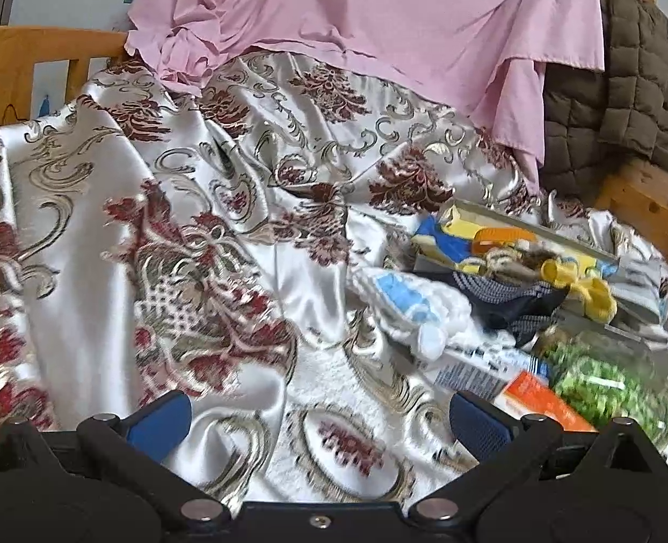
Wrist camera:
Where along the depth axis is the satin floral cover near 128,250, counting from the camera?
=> approx. 18.5 cm
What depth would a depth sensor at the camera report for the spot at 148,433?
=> approx. 9.9 cm
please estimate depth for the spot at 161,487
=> approx. 6.0 cm
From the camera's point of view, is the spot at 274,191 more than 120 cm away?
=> no
